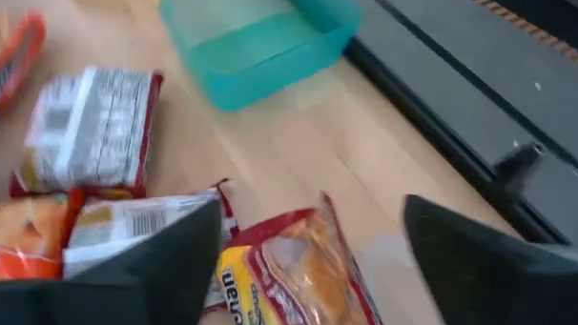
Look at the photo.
| depth of the point at [532, 14] | 68.4 in |
| depth of the point at [556, 178] | 12.7 in |
| depth of the point at [477, 200] | 12.4 in |
| depth of the point at [174, 292] | 2.7 in |
| depth of the point at [166, 149] | 12.1 in |
